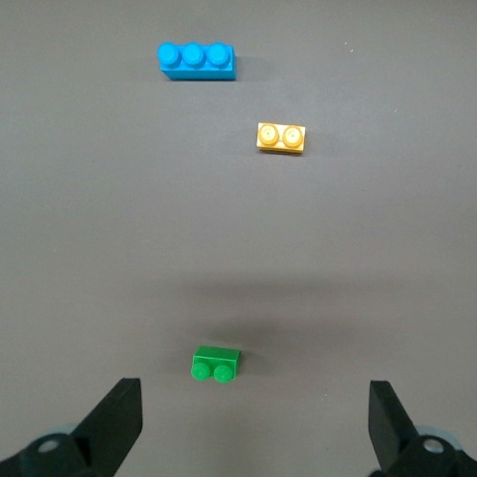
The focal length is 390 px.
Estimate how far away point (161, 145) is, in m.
0.543
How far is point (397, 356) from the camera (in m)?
0.585
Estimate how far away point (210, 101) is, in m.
0.535
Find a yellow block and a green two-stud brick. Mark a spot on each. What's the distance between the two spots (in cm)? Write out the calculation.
Yellow block: pixel (281, 138), depth: about 49.9 cm
Green two-stud brick: pixel (215, 362), depth: about 54.6 cm
Difference in the image plane: about 31.9 cm
Depth difference = 54.6 - 49.9 = 4.7 cm
Straight-line distance = sqrt(difference in the image plane^2 + depth difference^2) = sqrt(31.9^2 + 4.7^2) = 32.2 cm
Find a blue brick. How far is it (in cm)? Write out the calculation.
Location: (193, 60)
Opposite edges: (160, 61), (235, 61)
Apparent size = 235 - 160 = 75 px
Physical size: about 9.3 cm
Distance from the camera = focal length * physical size / apparent size = 390 * 9.3 / 75 = 48.4 cm
